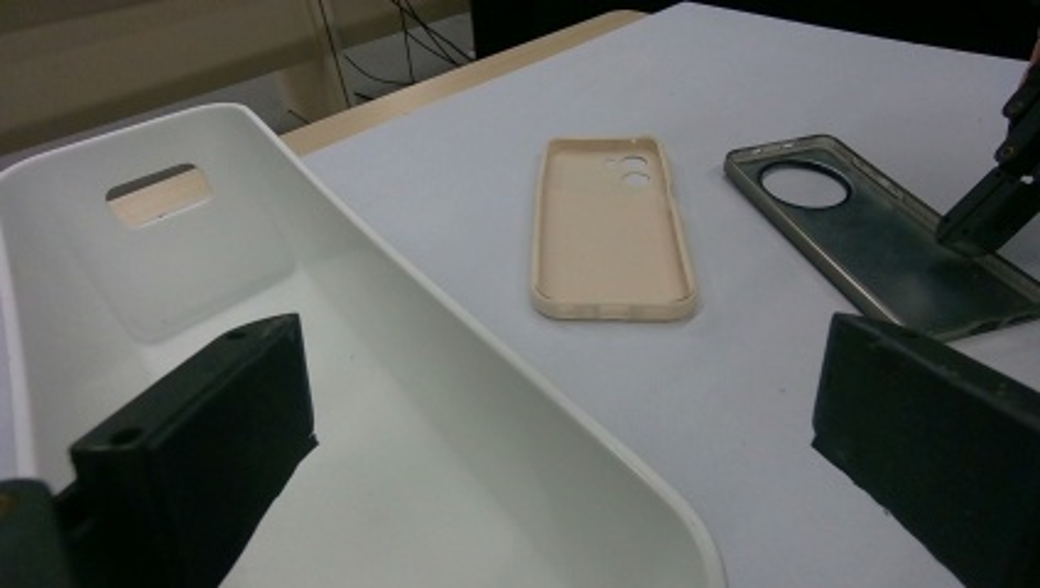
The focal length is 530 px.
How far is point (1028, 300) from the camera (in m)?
0.253
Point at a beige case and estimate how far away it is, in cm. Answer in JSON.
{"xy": [611, 273], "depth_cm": 28.5}
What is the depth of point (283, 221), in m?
0.268
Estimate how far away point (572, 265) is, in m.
0.291
